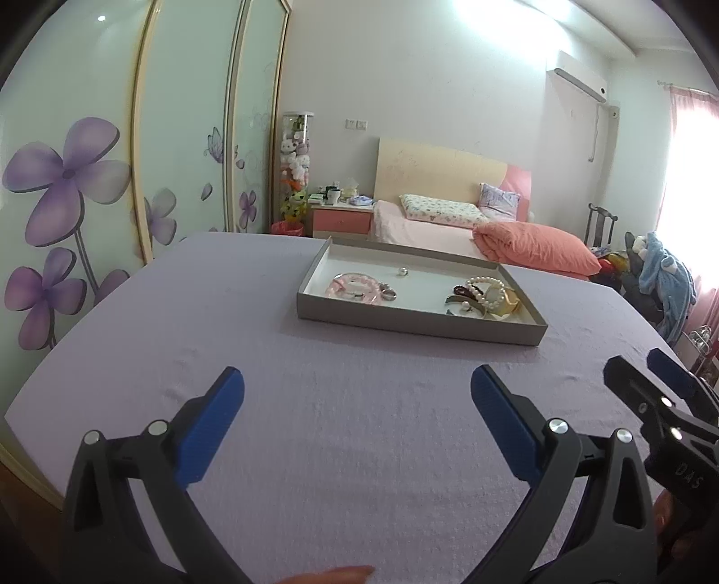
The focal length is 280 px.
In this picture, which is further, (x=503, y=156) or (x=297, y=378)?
(x=503, y=156)

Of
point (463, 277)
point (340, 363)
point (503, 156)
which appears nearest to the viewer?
point (340, 363)

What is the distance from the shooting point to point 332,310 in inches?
12.42

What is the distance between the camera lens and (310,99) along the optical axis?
1848 mm

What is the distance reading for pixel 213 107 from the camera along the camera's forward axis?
3.329 feet

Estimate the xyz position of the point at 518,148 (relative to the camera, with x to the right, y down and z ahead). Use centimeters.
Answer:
(150.4, -135.9, 200.7)

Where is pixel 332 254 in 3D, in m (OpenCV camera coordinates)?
(-0.046, -0.070, 0.491)

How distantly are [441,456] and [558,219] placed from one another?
313.0cm

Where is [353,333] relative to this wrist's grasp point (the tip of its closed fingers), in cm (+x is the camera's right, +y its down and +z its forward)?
(-0.5, 1.1, 18.4)

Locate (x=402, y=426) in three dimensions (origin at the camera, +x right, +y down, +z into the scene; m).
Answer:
(0.038, 0.112, 0.213)

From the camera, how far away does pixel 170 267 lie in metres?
0.405

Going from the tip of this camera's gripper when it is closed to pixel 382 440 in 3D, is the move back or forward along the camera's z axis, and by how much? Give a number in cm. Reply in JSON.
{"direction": "forward", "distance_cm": 6.8}

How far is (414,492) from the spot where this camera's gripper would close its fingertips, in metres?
0.120

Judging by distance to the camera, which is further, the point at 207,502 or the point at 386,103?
the point at 386,103

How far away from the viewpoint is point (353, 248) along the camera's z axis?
491 millimetres

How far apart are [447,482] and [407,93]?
2.482m

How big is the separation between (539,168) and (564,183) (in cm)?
40.2

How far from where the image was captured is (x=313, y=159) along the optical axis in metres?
2.110

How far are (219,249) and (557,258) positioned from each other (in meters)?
1.487

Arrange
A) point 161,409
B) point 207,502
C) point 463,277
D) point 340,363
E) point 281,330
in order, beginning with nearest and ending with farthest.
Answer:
point 207,502 → point 161,409 → point 340,363 → point 281,330 → point 463,277

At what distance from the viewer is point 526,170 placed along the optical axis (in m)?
2.102

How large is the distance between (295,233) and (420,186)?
110.4 centimetres

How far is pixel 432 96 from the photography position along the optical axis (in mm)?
1836

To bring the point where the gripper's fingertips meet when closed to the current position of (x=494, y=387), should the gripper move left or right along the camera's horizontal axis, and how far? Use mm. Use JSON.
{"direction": "right", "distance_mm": 47}

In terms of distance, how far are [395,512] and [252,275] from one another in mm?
370

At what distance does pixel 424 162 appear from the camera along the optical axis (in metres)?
2.076
